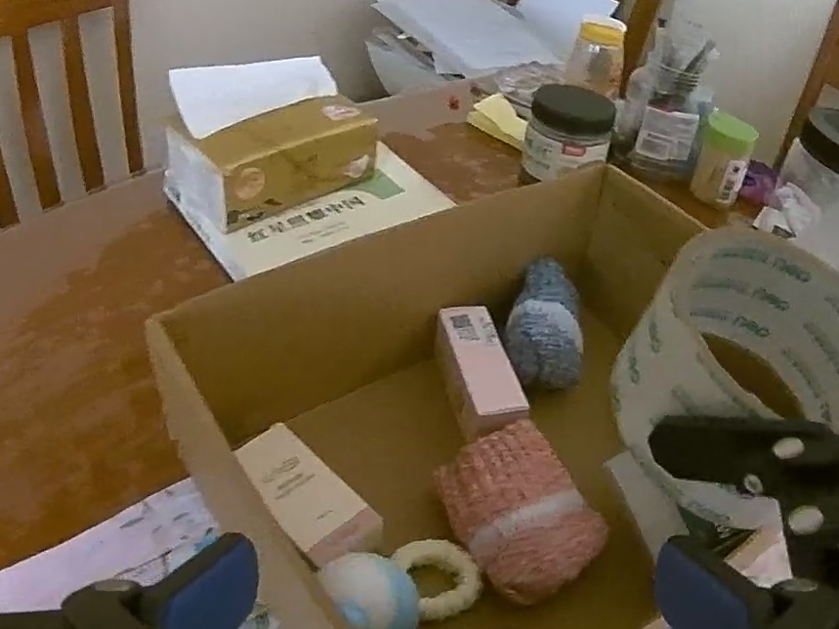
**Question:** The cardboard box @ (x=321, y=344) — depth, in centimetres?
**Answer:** About 37.3 centimetres

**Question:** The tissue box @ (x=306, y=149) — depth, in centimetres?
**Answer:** About 48.3 centimetres

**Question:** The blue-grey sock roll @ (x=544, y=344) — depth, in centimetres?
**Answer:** About 39.6 centimetres

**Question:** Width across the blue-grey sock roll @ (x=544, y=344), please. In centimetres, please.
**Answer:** About 4.2 centimetres

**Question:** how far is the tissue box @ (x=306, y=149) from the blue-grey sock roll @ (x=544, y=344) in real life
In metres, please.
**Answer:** About 0.225 metres

